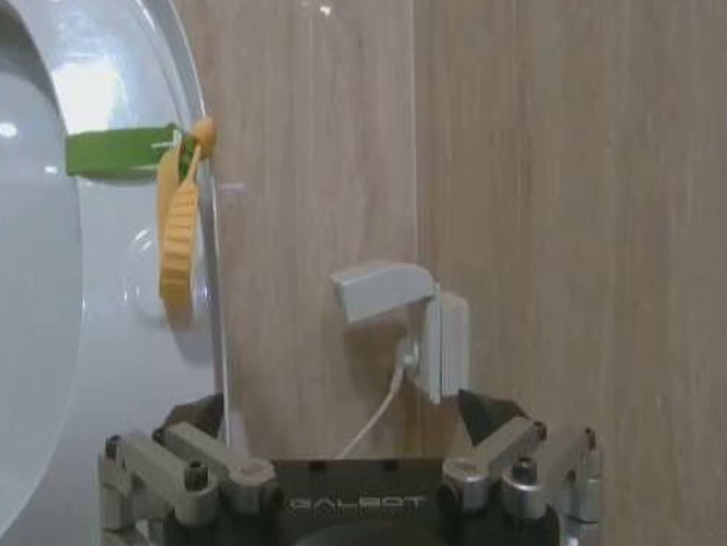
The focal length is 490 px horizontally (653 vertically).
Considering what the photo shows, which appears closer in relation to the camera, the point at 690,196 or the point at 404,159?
the point at 690,196

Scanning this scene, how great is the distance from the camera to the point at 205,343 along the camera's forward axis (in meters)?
0.295

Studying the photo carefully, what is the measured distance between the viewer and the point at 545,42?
454 mm

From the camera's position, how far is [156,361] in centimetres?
28.7

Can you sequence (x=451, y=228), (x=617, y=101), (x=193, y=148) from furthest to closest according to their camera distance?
(x=451, y=228) > (x=617, y=101) > (x=193, y=148)

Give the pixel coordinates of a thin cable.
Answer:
[379,417]

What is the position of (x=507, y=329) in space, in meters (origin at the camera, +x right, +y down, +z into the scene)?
(0.148, 0.043, 0.517)

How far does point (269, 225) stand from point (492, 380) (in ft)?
1.032

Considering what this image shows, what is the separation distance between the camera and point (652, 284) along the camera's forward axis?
13.59 inches

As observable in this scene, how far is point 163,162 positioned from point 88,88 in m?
0.079

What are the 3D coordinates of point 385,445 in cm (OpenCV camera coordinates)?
(2.9, 18.0, 68.7)

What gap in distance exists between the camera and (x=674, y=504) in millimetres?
331

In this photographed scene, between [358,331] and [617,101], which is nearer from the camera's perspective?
[617,101]

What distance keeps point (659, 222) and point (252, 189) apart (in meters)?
0.460

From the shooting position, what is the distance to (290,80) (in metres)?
0.652

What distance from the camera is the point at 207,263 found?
0.305 meters

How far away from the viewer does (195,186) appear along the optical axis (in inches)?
11.06

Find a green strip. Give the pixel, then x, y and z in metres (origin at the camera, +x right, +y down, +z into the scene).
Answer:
(116, 148), at (-0.161, -0.061, 0.302)

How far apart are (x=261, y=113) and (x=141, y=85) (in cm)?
31.7
